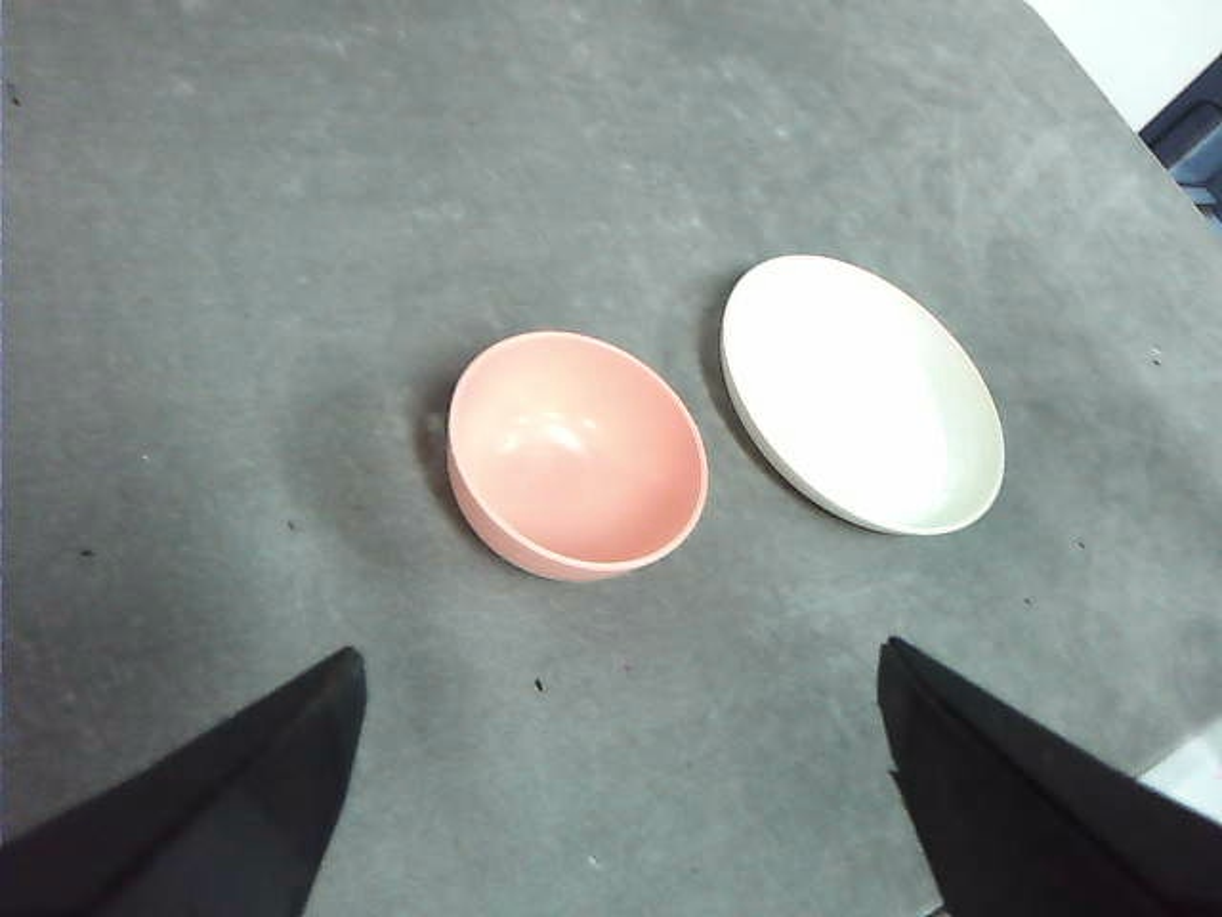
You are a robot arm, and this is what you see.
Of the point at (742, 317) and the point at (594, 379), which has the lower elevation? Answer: The point at (742, 317).
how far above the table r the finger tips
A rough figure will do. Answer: About 24 cm.
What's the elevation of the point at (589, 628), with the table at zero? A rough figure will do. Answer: About 0 cm.
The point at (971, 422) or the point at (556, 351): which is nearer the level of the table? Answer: The point at (971, 422).
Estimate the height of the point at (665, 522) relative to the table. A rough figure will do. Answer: About 4 cm.
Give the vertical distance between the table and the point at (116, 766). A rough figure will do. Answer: About 0 cm.
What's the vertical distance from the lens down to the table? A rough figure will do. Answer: About 35 cm.
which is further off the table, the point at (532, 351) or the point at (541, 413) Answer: The point at (532, 351).
